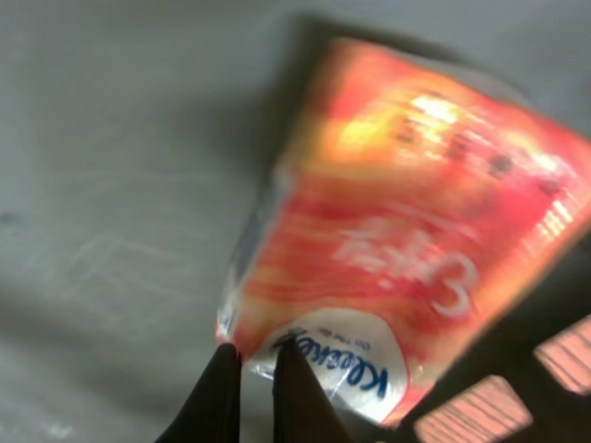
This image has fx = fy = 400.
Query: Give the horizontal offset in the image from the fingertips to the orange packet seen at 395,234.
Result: 3.6 centimetres right
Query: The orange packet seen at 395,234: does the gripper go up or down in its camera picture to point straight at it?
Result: up
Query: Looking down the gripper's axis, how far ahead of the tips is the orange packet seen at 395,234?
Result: roughly 1.4 centimetres
